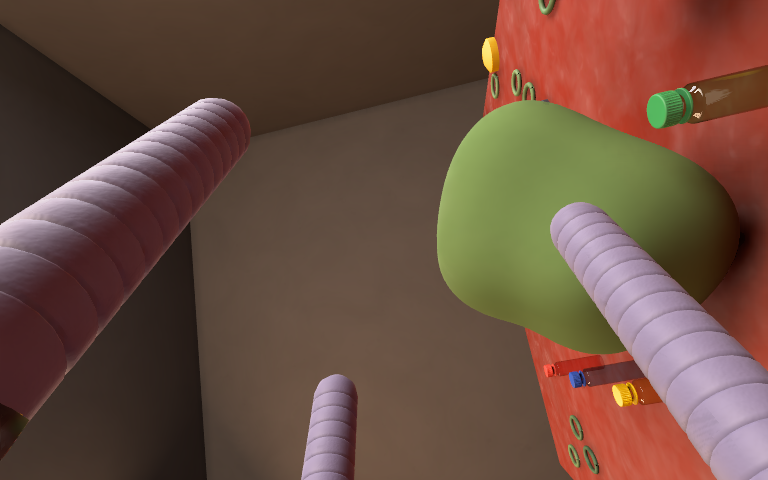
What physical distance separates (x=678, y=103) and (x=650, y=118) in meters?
0.017

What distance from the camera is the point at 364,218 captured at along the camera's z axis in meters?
2.715

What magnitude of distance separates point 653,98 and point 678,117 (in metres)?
0.017

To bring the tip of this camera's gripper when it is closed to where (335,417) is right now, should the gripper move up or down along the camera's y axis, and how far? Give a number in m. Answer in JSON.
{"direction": "down", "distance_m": 0.056}

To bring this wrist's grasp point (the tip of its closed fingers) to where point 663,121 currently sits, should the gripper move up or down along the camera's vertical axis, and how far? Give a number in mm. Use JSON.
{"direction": "up", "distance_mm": 69}

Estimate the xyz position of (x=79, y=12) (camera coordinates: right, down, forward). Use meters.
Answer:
(-1.299, -0.970, 1.801)

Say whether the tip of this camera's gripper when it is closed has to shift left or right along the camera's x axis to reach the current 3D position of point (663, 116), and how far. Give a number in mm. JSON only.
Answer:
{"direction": "right", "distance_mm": 151}

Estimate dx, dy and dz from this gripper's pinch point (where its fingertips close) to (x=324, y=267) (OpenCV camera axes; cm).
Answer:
(-37.7, 16.9, 254.1)

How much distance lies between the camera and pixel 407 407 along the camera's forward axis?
241.8cm

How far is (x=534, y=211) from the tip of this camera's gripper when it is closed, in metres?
0.194

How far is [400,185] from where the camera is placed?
2.729 meters

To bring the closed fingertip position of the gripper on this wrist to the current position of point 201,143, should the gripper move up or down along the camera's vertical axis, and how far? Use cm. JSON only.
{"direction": "up", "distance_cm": 2.5}

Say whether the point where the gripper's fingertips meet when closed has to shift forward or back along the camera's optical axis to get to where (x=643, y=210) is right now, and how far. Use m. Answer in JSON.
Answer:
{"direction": "forward", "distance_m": 0.126}

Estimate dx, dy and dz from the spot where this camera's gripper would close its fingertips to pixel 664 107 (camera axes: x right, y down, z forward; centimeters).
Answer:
(15.0, -7.6, 8.3)

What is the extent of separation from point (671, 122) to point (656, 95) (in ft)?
0.055

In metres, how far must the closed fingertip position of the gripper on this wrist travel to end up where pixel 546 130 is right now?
0.208

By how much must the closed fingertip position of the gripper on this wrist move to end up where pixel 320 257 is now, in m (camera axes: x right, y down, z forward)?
(-0.405, 0.106, 2.561)

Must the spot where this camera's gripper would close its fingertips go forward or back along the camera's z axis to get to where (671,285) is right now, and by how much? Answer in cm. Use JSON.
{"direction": "back", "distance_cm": 5.1}

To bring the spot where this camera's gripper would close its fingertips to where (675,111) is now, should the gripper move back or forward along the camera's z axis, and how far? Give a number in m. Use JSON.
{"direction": "forward", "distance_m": 0.083}

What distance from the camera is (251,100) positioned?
8.483 ft
